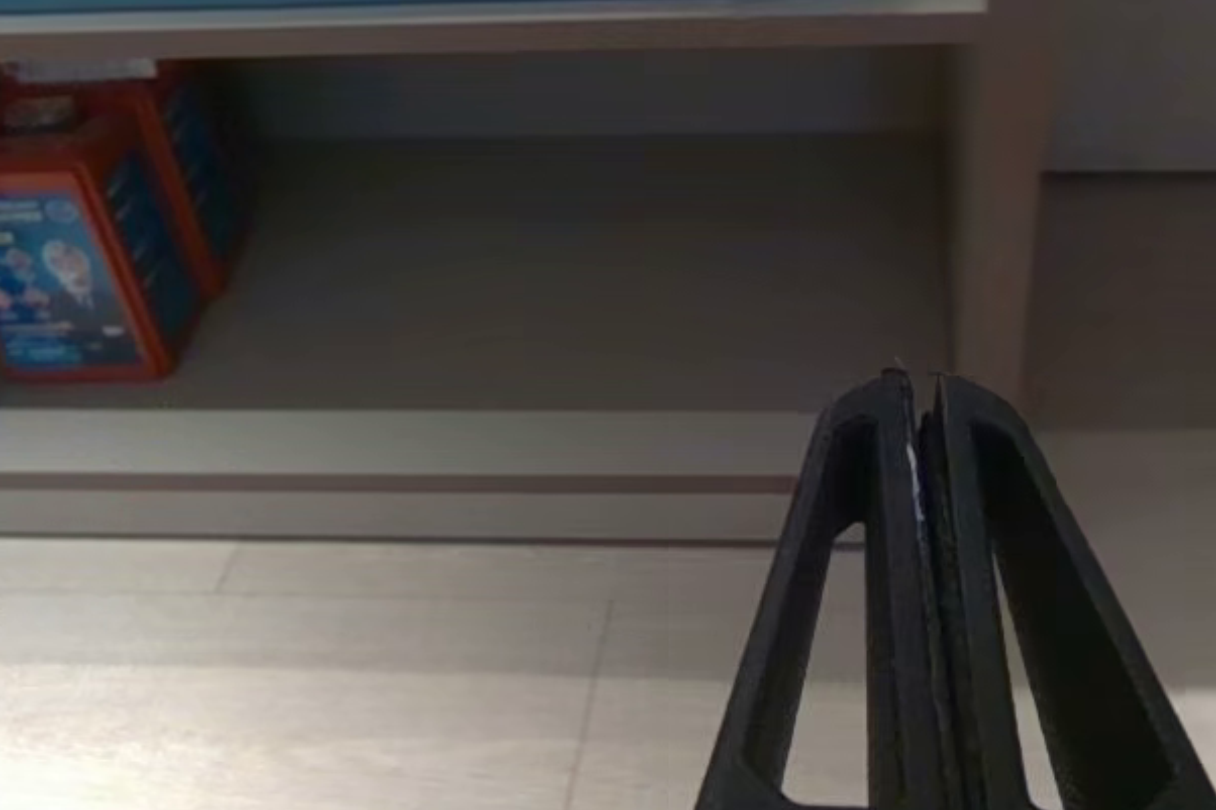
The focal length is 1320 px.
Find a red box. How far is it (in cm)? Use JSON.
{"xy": [47, 207], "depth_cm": 97.7}
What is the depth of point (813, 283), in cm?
113.1
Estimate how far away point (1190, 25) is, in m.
1.248
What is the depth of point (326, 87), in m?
1.310
